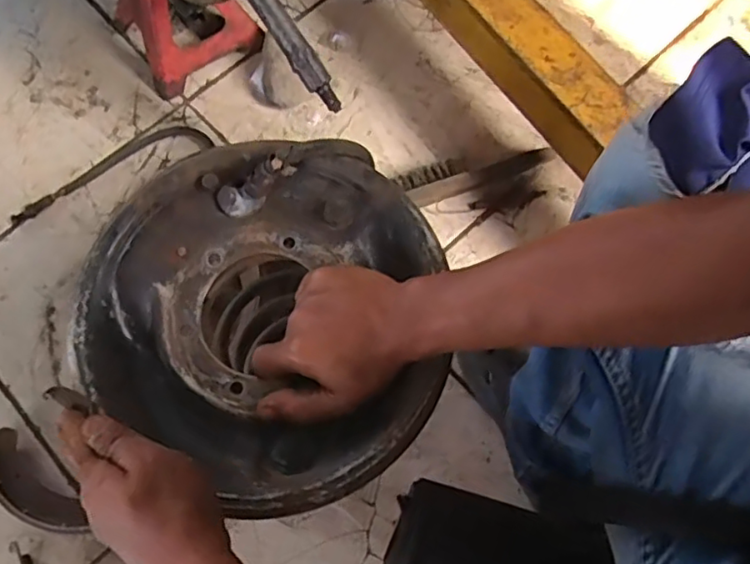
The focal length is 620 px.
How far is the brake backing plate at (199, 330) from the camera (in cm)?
44.0
